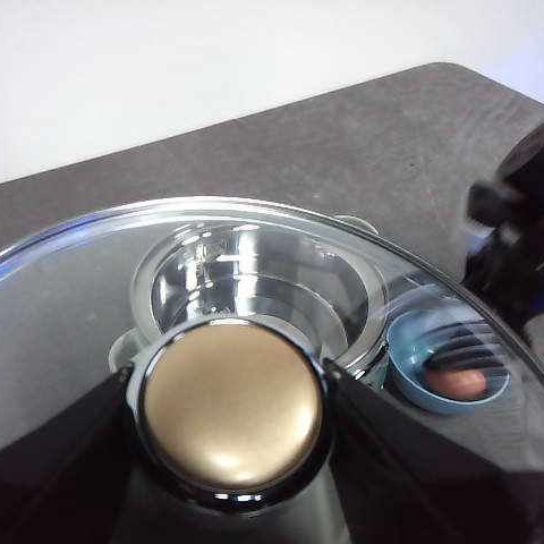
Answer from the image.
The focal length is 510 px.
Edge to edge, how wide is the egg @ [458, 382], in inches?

The egg @ [458, 382]: about 1.1 in.

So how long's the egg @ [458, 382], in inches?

Estimated 2.0 in.

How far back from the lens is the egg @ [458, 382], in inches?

I'd say 19.7 in.

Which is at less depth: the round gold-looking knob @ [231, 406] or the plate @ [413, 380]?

Should be the round gold-looking knob.

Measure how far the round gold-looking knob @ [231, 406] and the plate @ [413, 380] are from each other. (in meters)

Close to 0.452 m.

